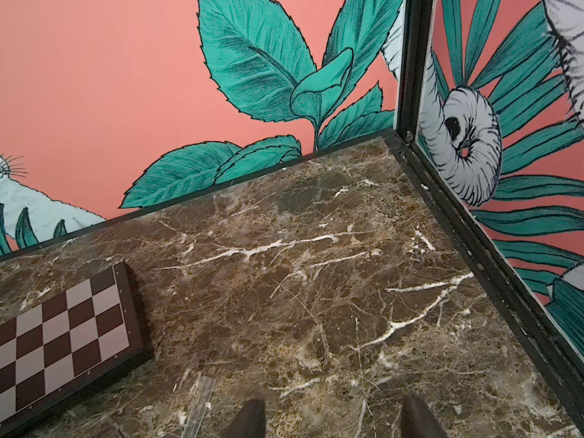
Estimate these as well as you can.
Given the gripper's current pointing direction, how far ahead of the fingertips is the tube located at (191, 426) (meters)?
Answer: Approximately 0.17 meters.
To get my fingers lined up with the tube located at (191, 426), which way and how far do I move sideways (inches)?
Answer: Looks like 6 inches left.
